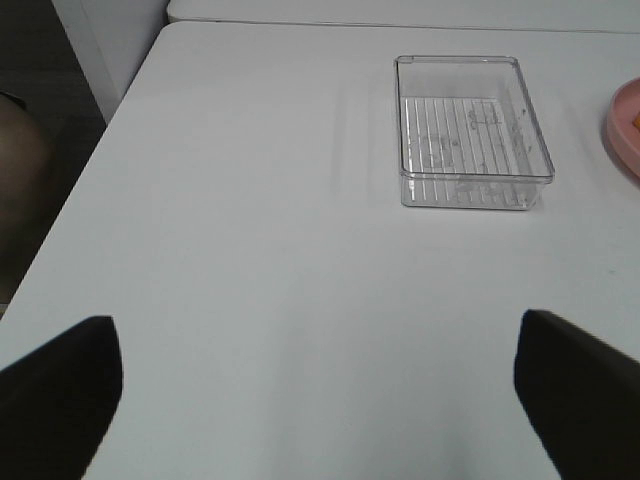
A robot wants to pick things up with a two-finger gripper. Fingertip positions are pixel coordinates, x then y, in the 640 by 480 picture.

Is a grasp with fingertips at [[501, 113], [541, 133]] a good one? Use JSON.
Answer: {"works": false, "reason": "off_balance"}

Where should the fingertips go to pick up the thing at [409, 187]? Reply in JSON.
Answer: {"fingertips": [[503, 139], [546, 137]]}

